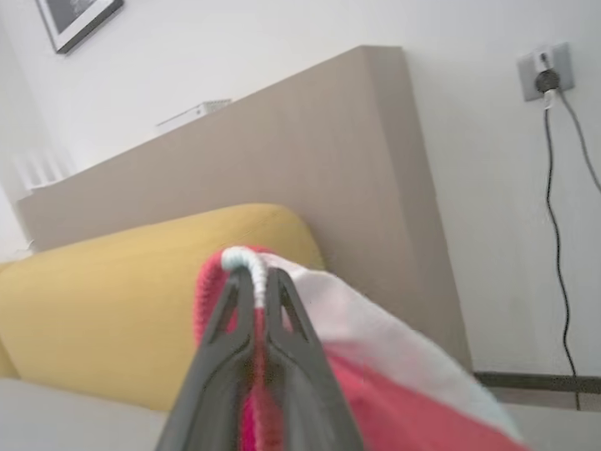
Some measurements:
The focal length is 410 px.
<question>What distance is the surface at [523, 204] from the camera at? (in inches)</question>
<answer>37.4 inches from the camera.</answer>
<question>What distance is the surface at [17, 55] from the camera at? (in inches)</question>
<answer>65.0 inches from the camera.</answer>
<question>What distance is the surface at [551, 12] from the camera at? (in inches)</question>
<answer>32.8 inches from the camera.</answer>
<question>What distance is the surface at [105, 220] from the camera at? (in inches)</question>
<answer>50.8 inches from the camera.</answer>
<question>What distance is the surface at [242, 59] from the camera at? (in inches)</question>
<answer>46.0 inches from the camera.</answer>
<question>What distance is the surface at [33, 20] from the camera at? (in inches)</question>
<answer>60.6 inches from the camera.</answer>
